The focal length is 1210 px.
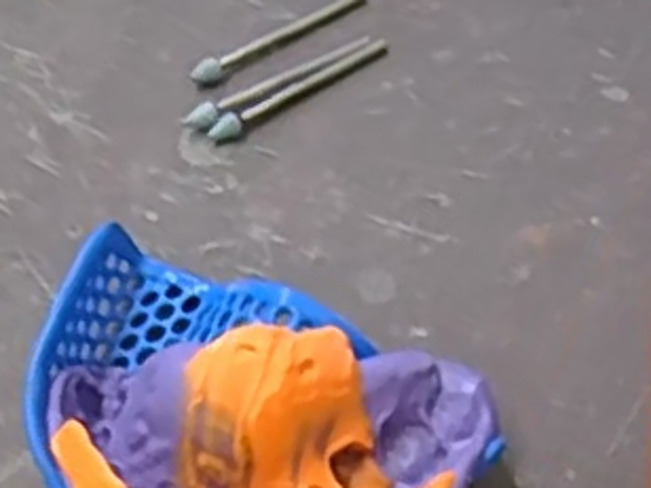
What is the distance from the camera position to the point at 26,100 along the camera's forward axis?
0.229 m

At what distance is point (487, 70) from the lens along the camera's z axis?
0.238 meters

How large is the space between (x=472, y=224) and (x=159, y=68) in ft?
0.226

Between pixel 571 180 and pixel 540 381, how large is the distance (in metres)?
0.042

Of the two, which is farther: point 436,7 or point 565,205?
point 436,7

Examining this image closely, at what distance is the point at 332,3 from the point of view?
0.246 metres

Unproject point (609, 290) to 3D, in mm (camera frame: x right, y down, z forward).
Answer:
(47, 8, 210)

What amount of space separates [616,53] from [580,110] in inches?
0.69

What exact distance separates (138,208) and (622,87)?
0.314ft

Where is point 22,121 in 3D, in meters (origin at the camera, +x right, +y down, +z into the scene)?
(-0.058, -0.023, 0.226)

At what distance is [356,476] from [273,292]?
30 mm

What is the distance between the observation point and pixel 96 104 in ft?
0.751

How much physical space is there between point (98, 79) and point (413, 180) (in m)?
0.065

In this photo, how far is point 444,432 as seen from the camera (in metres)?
0.180

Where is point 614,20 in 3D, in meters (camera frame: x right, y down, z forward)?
(0.058, -0.045, 0.247)

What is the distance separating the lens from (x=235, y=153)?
223 mm

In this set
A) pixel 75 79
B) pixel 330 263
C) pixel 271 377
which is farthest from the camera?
pixel 75 79

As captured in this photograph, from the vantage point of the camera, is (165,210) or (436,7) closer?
(165,210)

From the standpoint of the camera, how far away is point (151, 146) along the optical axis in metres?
0.224

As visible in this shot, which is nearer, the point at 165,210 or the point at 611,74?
the point at 165,210

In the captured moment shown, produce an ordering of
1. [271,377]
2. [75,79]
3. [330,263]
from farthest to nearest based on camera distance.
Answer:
[75,79], [330,263], [271,377]

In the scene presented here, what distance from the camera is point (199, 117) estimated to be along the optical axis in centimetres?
22.5

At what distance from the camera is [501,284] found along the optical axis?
0.210m
